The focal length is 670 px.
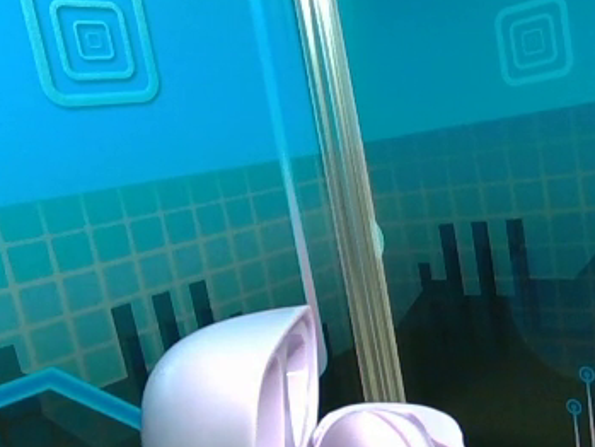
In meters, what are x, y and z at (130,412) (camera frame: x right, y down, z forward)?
(-0.155, 0.177, 0.630)

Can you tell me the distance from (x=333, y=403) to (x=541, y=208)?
1.137 ft

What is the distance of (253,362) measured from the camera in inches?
2.65

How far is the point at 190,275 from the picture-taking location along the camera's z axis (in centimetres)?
68.7

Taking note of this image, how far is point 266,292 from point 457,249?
0.728 ft

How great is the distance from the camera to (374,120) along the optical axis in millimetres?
799

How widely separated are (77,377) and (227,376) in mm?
578

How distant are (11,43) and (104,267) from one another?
0.201 m

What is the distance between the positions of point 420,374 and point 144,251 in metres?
0.381

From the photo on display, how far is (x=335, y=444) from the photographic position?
0.067 m

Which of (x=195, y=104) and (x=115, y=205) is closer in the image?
(x=115, y=205)

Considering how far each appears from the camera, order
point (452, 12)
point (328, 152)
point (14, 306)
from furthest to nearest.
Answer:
point (328, 152)
point (452, 12)
point (14, 306)

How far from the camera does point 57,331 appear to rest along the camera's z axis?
59.1 cm

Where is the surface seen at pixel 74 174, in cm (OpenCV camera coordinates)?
(-19.5, -4.1, 61.5)

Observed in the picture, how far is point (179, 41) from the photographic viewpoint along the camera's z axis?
27.58 inches

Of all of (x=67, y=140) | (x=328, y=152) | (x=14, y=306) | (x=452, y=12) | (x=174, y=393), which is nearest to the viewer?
(x=174, y=393)

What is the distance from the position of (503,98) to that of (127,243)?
399 mm

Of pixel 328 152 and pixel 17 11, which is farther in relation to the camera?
pixel 328 152

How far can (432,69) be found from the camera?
0.728m

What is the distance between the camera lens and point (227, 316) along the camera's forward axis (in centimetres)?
71.3

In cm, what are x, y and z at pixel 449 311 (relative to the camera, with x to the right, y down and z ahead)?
(18.1, 10.5, 77.2)

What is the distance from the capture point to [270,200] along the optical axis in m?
0.766

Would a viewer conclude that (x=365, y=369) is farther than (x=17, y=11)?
Yes
